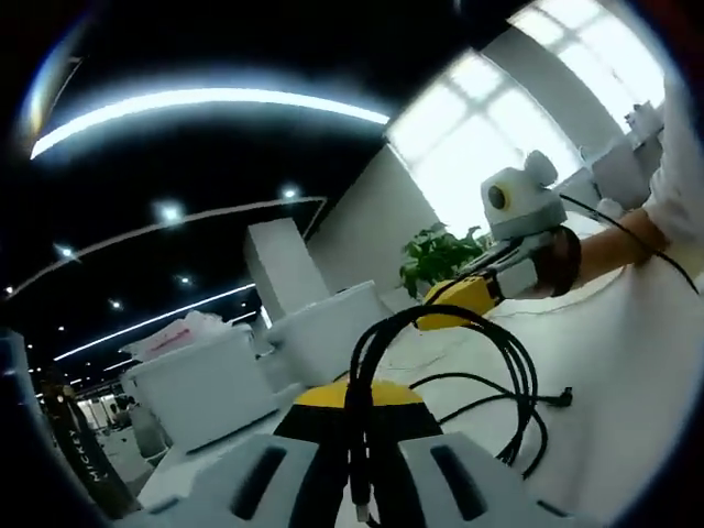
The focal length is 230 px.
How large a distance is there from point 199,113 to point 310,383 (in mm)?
2304

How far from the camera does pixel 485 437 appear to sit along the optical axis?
148 mm

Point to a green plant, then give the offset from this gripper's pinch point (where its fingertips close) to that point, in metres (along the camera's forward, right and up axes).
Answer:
[440,259], offset (0.728, 0.311, 0.085)

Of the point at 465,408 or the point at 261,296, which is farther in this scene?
the point at 261,296

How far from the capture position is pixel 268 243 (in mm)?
3063

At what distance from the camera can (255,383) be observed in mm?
558

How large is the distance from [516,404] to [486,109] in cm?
270.1

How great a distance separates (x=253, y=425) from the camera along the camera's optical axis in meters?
0.501

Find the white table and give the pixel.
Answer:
(627, 418)

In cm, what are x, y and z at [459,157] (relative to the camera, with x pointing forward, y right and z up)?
(220.1, 110.2, 122.4)

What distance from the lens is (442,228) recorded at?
90.7cm

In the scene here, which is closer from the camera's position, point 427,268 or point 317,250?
point 427,268

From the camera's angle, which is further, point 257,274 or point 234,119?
point 257,274

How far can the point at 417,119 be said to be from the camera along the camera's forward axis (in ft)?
7.811

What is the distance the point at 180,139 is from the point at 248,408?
2.345m

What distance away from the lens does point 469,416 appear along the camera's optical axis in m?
0.196

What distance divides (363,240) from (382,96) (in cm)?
213.8

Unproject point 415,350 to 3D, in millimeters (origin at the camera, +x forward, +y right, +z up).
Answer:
(570, 145, -215)

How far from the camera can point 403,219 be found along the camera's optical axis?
2959mm
